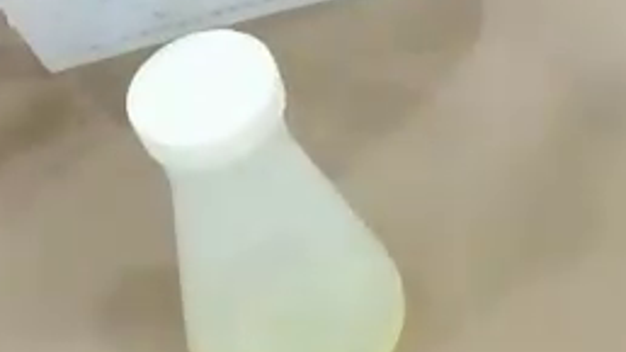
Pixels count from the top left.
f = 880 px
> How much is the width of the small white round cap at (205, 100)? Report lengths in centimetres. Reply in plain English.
In reality, the small white round cap at (205, 100) is 5.0 centimetres wide.
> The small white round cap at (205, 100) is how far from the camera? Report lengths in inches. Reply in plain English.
The range from the camera to the small white round cap at (205, 100) is 11.0 inches.
